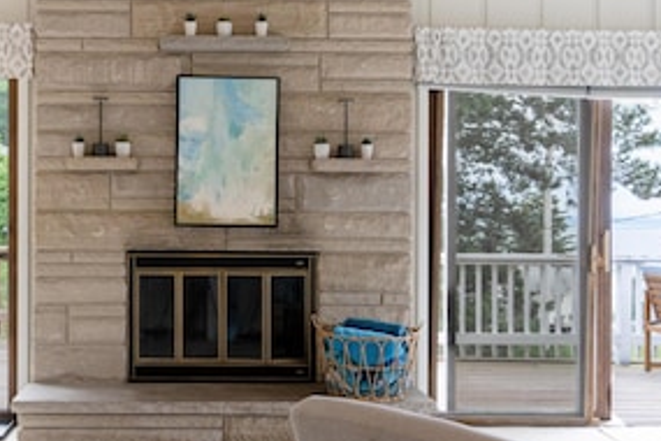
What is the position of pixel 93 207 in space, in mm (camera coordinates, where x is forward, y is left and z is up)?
(5448, 1287, 71)

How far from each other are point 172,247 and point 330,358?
1.08 meters

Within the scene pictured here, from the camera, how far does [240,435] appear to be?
4893 mm

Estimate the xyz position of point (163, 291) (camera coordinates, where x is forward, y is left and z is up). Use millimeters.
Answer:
(5448, 904, -383)

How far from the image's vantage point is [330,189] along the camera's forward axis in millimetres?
5621

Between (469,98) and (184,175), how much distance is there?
170 cm

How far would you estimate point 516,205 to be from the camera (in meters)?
6.01

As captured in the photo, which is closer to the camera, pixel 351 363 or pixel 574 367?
pixel 351 363

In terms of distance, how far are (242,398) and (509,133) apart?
2214mm

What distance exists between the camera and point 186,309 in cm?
546

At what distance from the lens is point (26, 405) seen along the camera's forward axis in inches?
189

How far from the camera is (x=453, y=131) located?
5.95 metres

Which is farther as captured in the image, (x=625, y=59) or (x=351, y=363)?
(x=625, y=59)

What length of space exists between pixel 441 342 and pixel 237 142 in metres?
1.64

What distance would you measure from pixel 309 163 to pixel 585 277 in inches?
67.8

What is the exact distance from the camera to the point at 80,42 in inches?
214

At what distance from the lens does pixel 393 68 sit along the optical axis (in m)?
5.68

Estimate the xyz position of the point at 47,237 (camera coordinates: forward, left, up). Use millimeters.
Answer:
(5400, 1535, -92)

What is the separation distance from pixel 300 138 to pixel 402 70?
26.2 inches

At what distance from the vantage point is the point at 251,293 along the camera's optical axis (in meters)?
5.51
